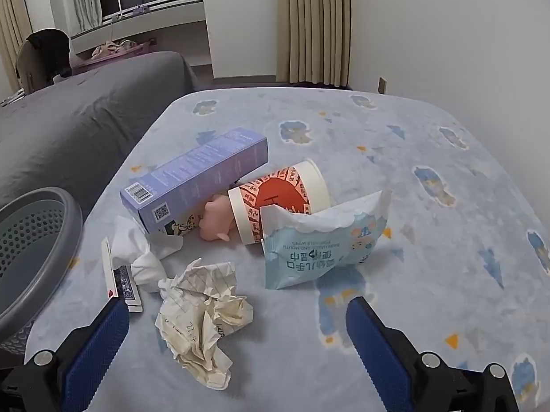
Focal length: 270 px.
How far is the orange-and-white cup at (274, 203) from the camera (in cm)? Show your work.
Real span ~ 8.1 cm
Opposite edges: (235, 219), (325, 183)
Span in pixels = sqrt((325 - 235)**2 + (219 - 183)**2) = 97 px
Depth = focal length * real span / span in pixels = 270 * 8.1 / 97 = 22.5 cm
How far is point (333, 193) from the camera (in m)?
0.304
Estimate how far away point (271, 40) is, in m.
1.658
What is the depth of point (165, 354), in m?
0.194
